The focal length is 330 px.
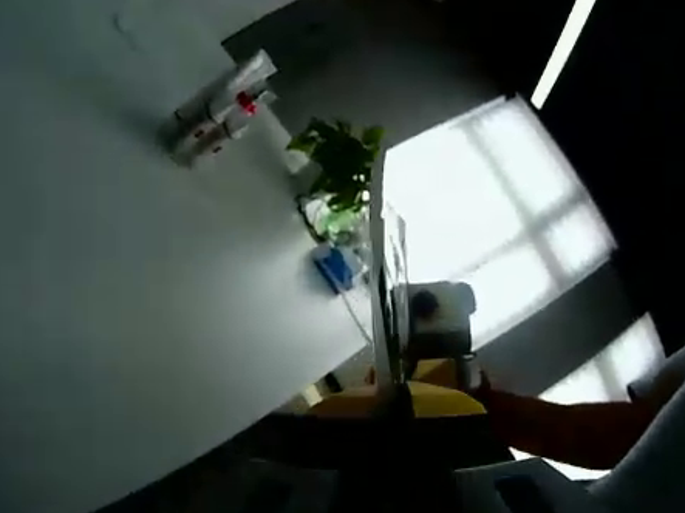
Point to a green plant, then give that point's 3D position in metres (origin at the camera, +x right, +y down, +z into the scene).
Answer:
(339, 166), at (-0.016, -0.326, 1.161)

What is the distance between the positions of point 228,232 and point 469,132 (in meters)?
2.619

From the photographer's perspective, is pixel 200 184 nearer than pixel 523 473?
No

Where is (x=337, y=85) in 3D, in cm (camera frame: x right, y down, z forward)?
(-9.0, -155.1, 272.1)

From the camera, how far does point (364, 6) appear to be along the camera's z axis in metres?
2.788

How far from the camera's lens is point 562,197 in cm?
230.9

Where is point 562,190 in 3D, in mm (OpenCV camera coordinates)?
(1866, -552, 2314)

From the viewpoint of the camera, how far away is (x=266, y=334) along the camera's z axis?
17.68 inches

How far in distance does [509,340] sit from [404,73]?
2.506 m

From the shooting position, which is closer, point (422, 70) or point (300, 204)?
point (300, 204)

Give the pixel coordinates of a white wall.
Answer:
[68,266]

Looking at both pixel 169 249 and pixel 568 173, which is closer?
pixel 169 249

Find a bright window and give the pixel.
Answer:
[494,212]

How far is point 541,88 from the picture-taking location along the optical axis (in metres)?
1.933

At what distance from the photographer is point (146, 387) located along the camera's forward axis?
207mm

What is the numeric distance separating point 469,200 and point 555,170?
0.879 meters

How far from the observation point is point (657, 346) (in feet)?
6.216

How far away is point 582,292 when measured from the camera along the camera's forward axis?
2.163m

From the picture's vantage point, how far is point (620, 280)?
2.085 metres

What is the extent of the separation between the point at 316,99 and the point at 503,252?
6.934ft
